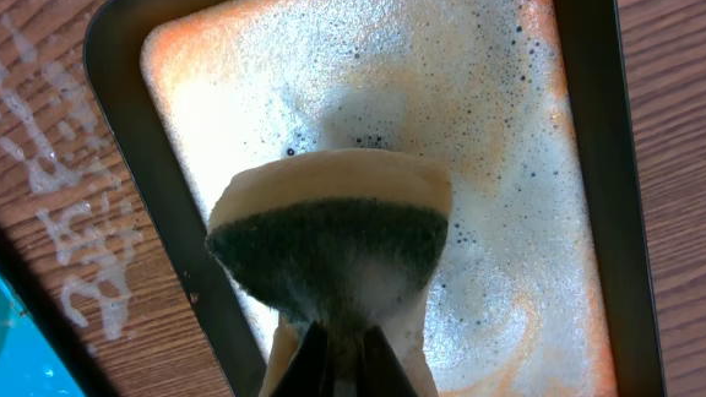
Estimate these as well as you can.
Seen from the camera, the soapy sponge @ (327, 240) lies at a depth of 93 millimetres.
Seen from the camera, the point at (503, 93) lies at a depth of 171 millimetres.
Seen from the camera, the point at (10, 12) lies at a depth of 182 millimetres.
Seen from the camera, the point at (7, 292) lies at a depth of 206 millimetres.
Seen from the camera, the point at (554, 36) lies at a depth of 163 millimetres.
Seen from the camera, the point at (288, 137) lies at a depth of 180 millimetres.
